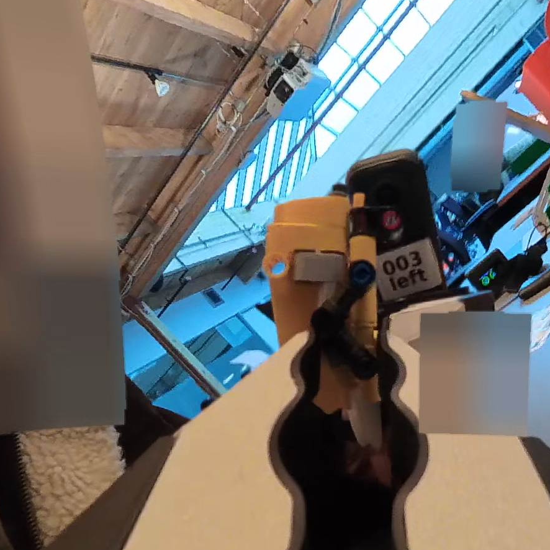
1. Of point [241, 2] and point [432, 485], which lies nearer to the camera?
(A) point [432, 485]
(B) point [241, 2]
(A) point [432, 485]
2. how far away is point [432, 485] from point [423, 272]
(A) 15 centimeters
(B) 24 centimeters
(B) 24 centimeters
3. Is point [423, 272] located more distant from the camera compared to point [258, 504]?
(A) Yes
(B) No
(A) Yes
